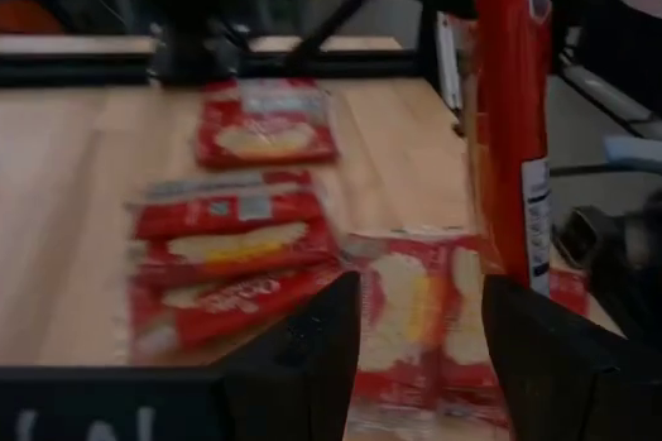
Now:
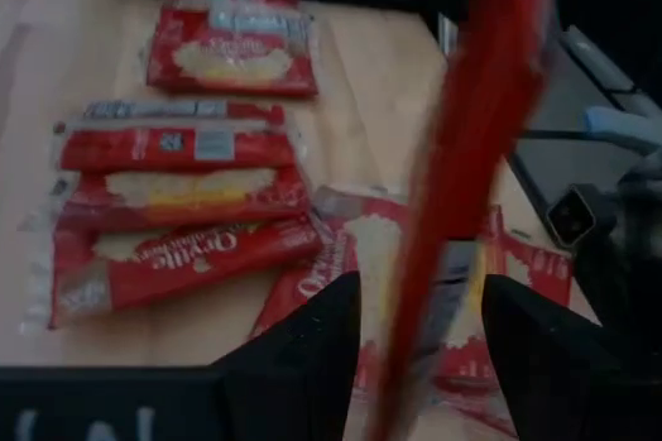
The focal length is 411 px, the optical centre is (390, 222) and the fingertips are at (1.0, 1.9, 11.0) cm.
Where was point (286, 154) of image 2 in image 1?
[314, 209]
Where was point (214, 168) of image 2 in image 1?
[255, 226]
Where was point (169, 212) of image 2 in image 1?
[221, 266]
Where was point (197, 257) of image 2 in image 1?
[245, 300]
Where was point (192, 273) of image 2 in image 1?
[242, 314]
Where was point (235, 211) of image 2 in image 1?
[275, 260]
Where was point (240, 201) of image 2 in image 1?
[279, 251]
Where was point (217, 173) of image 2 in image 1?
[258, 230]
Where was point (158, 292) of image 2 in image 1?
[215, 331]
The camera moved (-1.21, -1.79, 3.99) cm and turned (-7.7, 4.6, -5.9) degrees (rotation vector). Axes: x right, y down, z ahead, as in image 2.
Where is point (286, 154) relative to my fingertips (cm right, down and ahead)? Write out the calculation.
Match in image 1: (314, 209)
Lens distortion: small, but the parallax is too slight for a reliable depth
Estimated depth ≈ 33.9 cm
Right of the camera = (x - centre x) · depth / focal length = (286 - 390) · 33.9 / 411 = -8.6 cm
Down from the camera = (y - centre y) · depth / focal length = (154 - 222) · 33.9 / 411 = -5.6 cm
Offset = (right, down, depth) - fingertips = (-8.6, -5.6, 33.9) - (1.0, 1.9, 11.0) = (-9.6, -7.5, 22.9) cm
Is that point where the fingertips would close? no
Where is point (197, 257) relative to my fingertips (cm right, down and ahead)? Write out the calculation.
Match in image 1: (245, 300)
Lens distortion: small
Corrected for the turn = (245, 300) rotated by (7.7, -4.6, 5.9) degrees = (204, 228)
Parallax in y = 228 - 257 = -29 px
Pixels from centre = 228 - 222 = 6 px
Depth = (focal length · move down - pixels from centre · move ahead) / parallax = (411 · (-1.79) - 6 · 3.99) / (-29) = (-735.69 - 23.94) / (-29) = -759.63 / (-29) = 26.2 cm
Right of the camera = (x - centre x) · depth / focal length = (197 - 390) · 26.2 / 411 = -12.3 cm
Down from the camera = (y - centre y) · depth / focal length = (257 - 222) · 26.2 / 411 = 2.2 cm
Offset = (right, down, depth) - fingertips = (-12.3, 2.2, 26.2) - (1.0, 1.9, 11.0) = (-13.3, 0.3, 15.2) cm
Is that point where the fingertips would close? no
